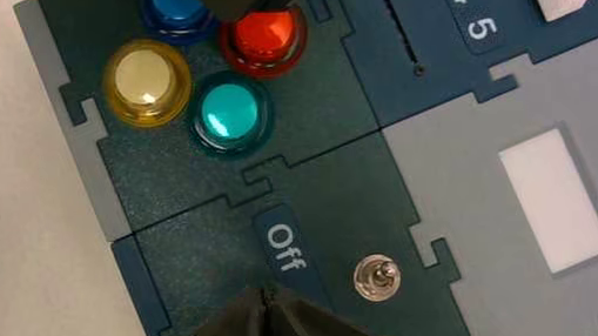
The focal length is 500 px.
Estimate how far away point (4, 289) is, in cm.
27.2
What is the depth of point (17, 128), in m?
0.276
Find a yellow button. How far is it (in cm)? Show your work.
Pixel: (147, 74)
Edge pixels: (103, 84), (192, 84)
Apparent span = 192 - 103 = 89 px
Actual span ≈ 3.2 cm
Distance = focal length × actual span / apparent span = 500 × 3.2 / 89 = 18.0 cm
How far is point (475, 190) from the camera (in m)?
0.182
